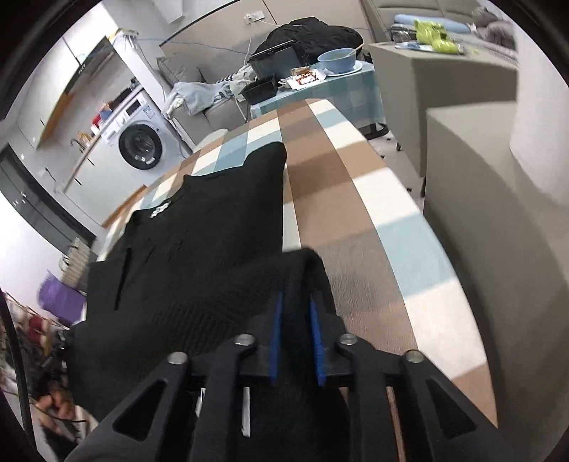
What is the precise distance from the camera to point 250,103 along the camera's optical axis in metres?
1.030

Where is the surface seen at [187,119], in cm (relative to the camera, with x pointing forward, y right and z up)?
(157.2, -95.7, 114.2)

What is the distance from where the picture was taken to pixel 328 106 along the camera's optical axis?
1.249 feet

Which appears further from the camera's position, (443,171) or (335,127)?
(335,127)

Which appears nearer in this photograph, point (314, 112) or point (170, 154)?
point (314, 112)

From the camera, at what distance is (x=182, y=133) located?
188.1 cm

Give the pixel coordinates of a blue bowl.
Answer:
[337,59]

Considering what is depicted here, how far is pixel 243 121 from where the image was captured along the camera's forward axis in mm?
1682

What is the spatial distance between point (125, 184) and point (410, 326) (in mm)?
3223

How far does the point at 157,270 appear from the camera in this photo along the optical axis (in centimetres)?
27.4

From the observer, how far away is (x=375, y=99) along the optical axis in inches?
35.95

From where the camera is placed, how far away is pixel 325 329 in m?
0.090

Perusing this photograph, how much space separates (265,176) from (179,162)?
240.3 centimetres

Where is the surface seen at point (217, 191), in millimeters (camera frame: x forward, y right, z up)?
(316, -117, 83)

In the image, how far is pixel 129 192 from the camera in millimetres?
2316

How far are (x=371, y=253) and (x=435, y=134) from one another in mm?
152

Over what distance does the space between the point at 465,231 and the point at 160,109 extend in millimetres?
2549

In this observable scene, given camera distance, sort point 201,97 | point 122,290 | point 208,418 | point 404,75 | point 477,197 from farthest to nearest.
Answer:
point 201,97
point 404,75
point 122,290
point 477,197
point 208,418
